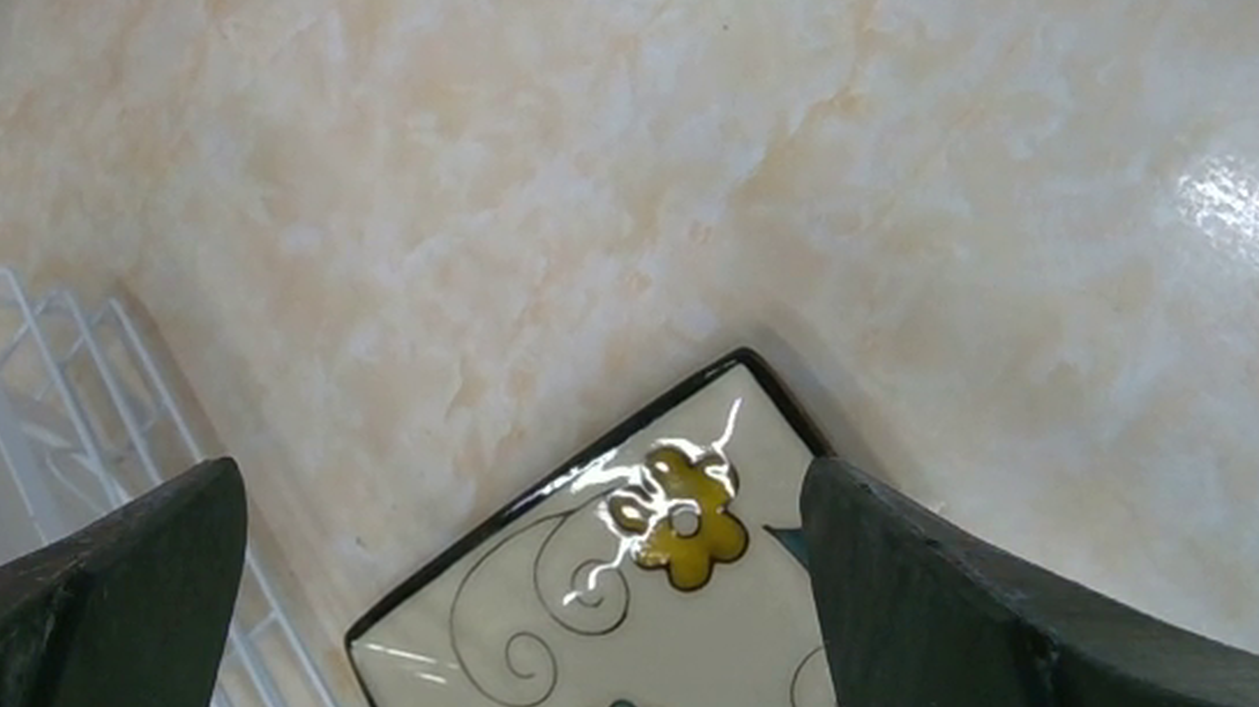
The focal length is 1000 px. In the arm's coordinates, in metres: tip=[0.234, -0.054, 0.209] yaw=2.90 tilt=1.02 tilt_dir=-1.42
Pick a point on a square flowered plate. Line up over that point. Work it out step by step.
Square flowered plate: at (594, 668)
Going straight down, the gripper lands at: (862, 421)
Offset right in the image: about -0.092 m
Offset up in the image: about -0.091 m
Image right, in the arm's axes = (cos(yaw), sin(yaw)) = (cos(2.90), sin(2.90)) = (-0.971, 0.239)
Image up, in the arm's axes = (-sin(yaw), cos(yaw)) = (-0.239, -0.971)
Move = offset right * image right + offset up * image up = -0.092 * (-0.971, 0.239) + (-0.091) * (-0.239, -0.971) = (0.111, 0.066) m
New position = tip + move = (0.234, -0.054) + (0.111, 0.066) = (0.345, 0.012) m
Length of the move = sqrt(0.111^2 + 0.066^2) = 0.129 m
Lined up to begin with (within 0.02 m)? 0.129 >= 0.02, so no
